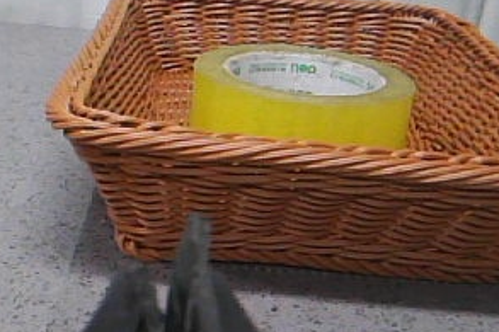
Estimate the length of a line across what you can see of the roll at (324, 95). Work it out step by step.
Physical size: about 10.4 cm
Opposite edges: (194, 82), (411, 104)
Apparent size = sqrt((411 - 194)^2 + (104 - 82)^2) = 218 px
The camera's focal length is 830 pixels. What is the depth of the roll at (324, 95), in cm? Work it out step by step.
Distance = focal length * physical size / apparent size = 830 * 10.4 / 218 = 39.6 cm
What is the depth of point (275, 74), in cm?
46.4
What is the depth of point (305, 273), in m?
0.358
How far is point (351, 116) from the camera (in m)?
0.376
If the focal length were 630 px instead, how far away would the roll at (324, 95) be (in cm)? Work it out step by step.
Distance = focal length * physical size / apparent size = 630 * 10.4 / 218 = 30.1 cm
